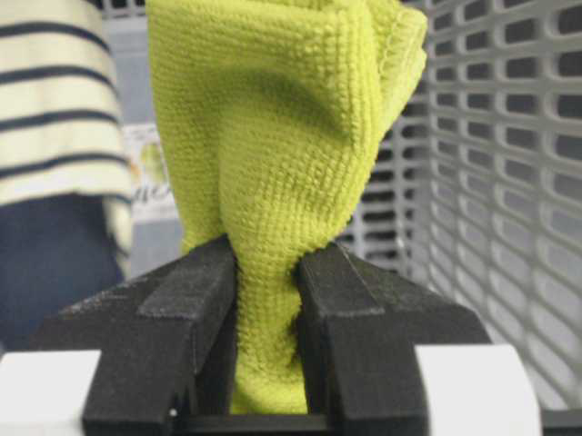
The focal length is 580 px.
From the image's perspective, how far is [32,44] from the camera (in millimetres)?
254

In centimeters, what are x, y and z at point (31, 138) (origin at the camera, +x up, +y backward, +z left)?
(3.4, -26.0, 11.2)

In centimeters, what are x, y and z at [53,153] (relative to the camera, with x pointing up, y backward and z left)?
(2.8, -26.4, 10.4)

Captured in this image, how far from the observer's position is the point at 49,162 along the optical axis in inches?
10.41

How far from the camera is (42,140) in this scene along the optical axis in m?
0.261

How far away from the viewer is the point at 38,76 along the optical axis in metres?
0.257

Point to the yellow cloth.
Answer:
(274, 172)

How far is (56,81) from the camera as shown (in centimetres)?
26.0

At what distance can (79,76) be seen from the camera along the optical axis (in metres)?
0.264

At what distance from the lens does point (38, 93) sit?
25.8 centimetres

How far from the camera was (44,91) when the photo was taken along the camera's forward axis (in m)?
0.259
